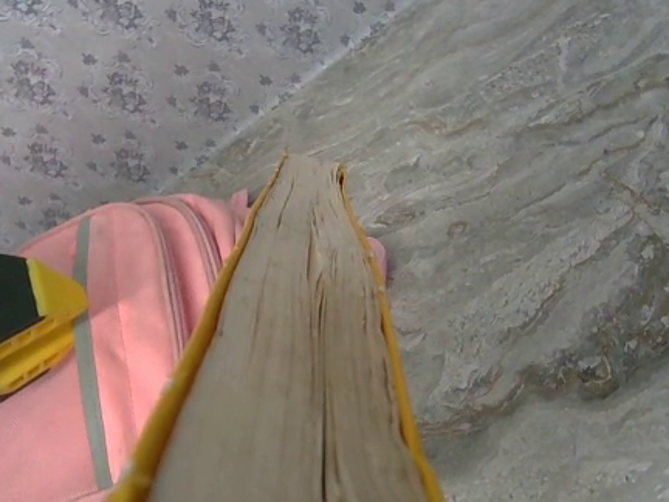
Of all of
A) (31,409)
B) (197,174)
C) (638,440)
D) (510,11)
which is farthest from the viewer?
(197,174)

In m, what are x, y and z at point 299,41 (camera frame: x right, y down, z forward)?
(-0.036, -0.210, 0.622)

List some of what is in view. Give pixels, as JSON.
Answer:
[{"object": "yellow book", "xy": [291, 434]}]

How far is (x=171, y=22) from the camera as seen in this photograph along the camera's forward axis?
0.57 meters

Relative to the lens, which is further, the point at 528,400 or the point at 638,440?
the point at 528,400

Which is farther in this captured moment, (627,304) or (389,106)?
(389,106)

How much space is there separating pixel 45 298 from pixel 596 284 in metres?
0.31

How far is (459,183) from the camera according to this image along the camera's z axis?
17.67 inches

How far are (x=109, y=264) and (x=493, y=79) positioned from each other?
31.9cm

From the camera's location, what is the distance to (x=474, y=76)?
1.640 feet

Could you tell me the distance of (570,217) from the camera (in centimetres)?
38.7

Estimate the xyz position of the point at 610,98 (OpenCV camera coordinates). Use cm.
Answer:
(18.2, -10.0, 42.0)

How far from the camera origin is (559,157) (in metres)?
0.42

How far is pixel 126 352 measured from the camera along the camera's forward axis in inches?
13.98

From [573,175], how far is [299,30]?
12.99 inches

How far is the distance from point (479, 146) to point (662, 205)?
0.448 ft

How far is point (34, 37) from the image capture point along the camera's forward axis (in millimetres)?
547

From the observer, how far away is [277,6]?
592mm
